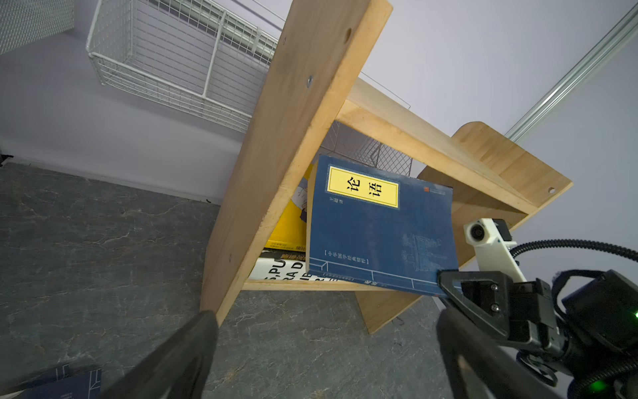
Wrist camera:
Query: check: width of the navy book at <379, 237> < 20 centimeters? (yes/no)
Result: Yes.
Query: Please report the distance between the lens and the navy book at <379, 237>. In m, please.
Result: 0.245 meters.
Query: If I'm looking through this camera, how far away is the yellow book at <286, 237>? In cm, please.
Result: 25.0 centimeters.
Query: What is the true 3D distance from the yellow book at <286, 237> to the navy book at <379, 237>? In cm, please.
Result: 10.2 centimeters.
